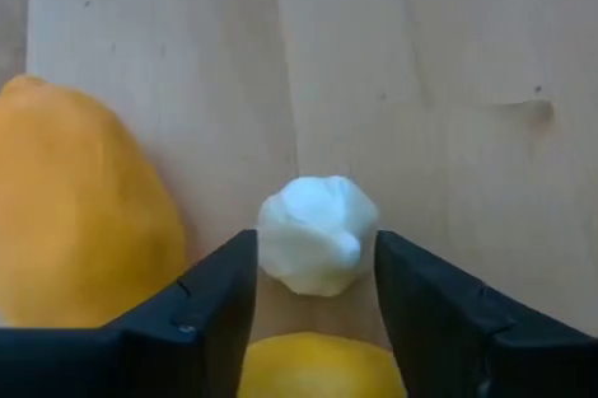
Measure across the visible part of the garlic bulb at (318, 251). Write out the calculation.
Real span: about 3.3 cm
Edge pixels: (318, 177), (318, 294)
Apparent span = 294 - 177 = 117 px
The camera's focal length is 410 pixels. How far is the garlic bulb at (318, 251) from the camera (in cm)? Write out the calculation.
Distance = focal length * real span / apparent span = 410 * 3.3 / 117 = 11.6 cm
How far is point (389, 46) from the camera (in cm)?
15.1
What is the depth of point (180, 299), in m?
0.07
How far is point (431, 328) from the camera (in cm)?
7.0
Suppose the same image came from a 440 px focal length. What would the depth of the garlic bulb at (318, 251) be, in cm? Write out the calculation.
Distance = focal length * real span / apparent span = 440 * 3.3 / 117 = 12.4 cm
